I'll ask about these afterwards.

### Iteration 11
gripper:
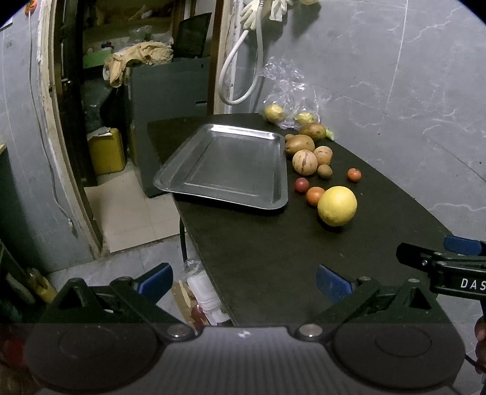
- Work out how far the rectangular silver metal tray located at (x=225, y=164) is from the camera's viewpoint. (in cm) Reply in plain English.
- Seen from the camera, the rectangular silver metal tray located at (x=225, y=164) lies at a depth of 41.1 centimetres.
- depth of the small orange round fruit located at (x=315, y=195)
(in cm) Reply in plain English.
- The small orange round fruit located at (x=315, y=195) is at a depth of 32.9 centimetres.

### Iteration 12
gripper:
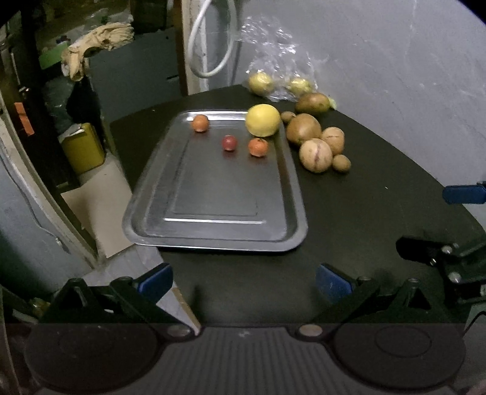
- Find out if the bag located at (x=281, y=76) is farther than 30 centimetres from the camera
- yes
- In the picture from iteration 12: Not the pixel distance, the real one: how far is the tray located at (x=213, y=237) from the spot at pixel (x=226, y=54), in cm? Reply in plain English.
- Between the tray located at (x=213, y=237) and the spot at pixel (x=226, y=54), the distance is 68.1 centimetres.
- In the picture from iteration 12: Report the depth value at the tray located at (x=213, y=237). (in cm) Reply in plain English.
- As far as I can tell, the tray located at (x=213, y=237) is 24.2 centimetres from the camera.

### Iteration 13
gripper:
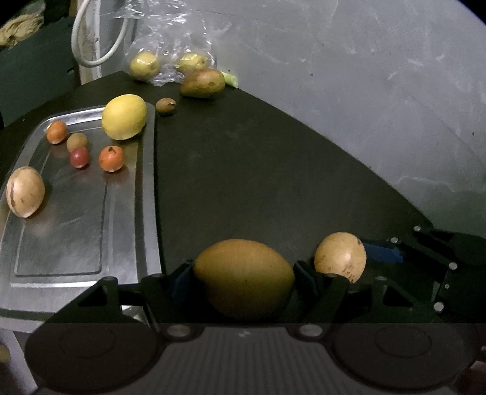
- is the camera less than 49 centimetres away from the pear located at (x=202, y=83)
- yes
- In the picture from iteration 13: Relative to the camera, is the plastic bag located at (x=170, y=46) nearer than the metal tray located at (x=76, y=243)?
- no
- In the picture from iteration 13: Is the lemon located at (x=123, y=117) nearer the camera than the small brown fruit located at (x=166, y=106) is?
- yes
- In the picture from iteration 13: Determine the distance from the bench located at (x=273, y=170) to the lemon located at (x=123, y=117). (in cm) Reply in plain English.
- distance from the bench located at (x=273, y=170) to the lemon located at (x=123, y=117) is roughly 19.0 centimetres
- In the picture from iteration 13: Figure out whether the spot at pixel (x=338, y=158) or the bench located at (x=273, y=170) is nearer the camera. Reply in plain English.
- Between the bench located at (x=273, y=170) and the spot at pixel (x=338, y=158), the one closer to the camera is the bench located at (x=273, y=170).
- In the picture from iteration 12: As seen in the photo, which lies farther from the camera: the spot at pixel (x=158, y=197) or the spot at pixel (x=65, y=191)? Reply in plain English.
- Looking at the spot at pixel (x=158, y=197) and the spot at pixel (x=65, y=191), the one further back is the spot at pixel (x=65, y=191).
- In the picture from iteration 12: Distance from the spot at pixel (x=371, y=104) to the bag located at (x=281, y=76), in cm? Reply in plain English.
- The bag located at (x=281, y=76) and the spot at pixel (x=371, y=104) are 21.6 centimetres apart.
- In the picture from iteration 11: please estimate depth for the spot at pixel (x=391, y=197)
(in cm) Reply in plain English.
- The range from the camera to the spot at pixel (x=391, y=197) is 40.9 centimetres.
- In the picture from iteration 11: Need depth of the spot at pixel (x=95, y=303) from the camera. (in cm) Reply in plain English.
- The spot at pixel (x=95, y=303) lies at roughly 6.6 centimetres from the camera.
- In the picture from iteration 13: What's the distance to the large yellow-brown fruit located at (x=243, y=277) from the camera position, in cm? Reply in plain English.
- As far as I can tell, the large yellow-brown fruit located at (x=243, y=277) is 12.8 centimetres from the camera.
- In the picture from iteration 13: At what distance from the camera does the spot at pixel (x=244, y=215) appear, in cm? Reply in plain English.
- The range from the camera to the spot at pixel (x=244, y=215) is 21.9 centimetres.
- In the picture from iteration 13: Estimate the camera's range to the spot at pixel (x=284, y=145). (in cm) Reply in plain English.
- The spot at pixel (x=284, y=145) has a depth from the camera of 30.8 centimetres.
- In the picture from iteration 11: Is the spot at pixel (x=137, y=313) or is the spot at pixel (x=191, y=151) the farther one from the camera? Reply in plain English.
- Checking the spot at pixel (x=137, y=313) against the spot at pixel (x=191, y=151), the farther from the camera turns out to be the spot at pixel (x=191, y=151).
